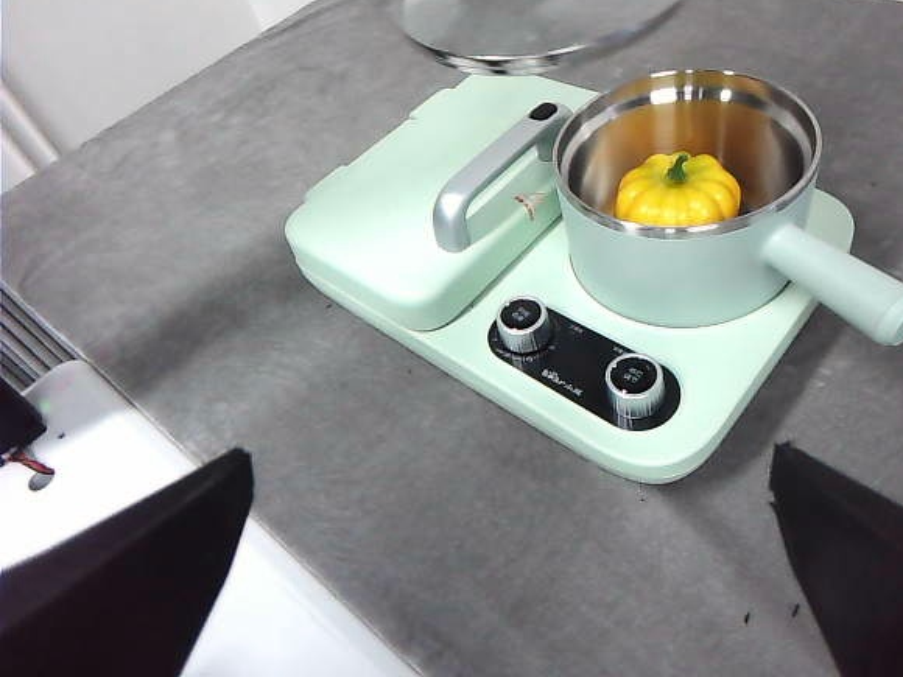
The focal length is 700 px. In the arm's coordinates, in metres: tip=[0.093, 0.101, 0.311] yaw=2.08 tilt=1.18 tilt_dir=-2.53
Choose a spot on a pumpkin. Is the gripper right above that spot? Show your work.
Pumpkin: pixel (678, 190)
Going straight down, the gripper lands: below the picture
Gap right in the picture ≈ 0.067 m
Gap up in the picture ≈ 0.305 m
Picture right, in the arm's axes = (cos(yaw), sin(yaw)) = (cos(2.08), sin(2.08)) = (-0.487, 0.873)
Picture up, in the arm's axes = (-sin(yaw), cos(yaw)) = (-0.873, -0.487)
Move = gap right · picture right + gap up · picture up = 0.067 · (-0.487, 0.873) + 0.305 · (-0.873, -0.487) = (-0.299, -0.090) m
Target = tip + move = (0.093, 0.101) + (-0.299, -0.090) = (-0.206, 0.011) m
Length of the move = √((-0.299)² + (-0.090)²) = 0.312 m
Lined up (within 0.02 m)? 0.312 ≥ 0.02, so no
